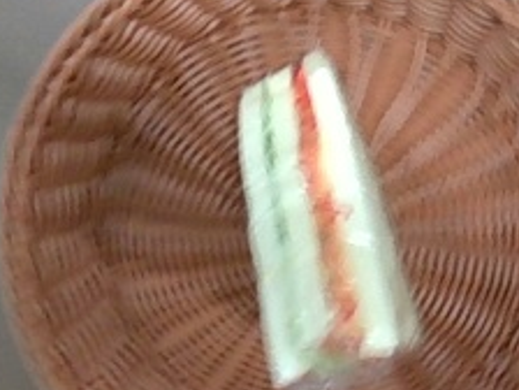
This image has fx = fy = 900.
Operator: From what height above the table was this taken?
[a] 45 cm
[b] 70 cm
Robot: a
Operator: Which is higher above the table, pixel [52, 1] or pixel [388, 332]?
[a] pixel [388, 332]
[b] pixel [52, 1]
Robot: a
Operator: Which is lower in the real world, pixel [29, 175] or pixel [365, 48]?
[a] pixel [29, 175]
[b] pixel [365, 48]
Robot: b
